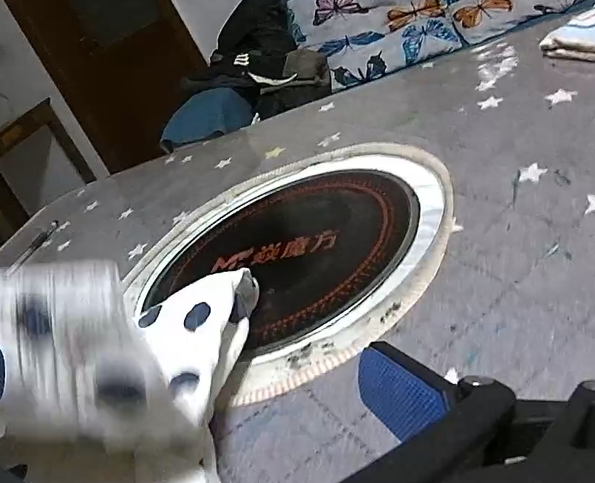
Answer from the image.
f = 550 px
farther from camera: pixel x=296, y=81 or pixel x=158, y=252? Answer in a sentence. Pixel x=296, y=81 is further.
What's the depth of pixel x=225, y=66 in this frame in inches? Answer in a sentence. That's 70.6 inches.
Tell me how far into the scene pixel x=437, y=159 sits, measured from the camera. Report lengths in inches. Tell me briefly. Close to 17.5 inches.
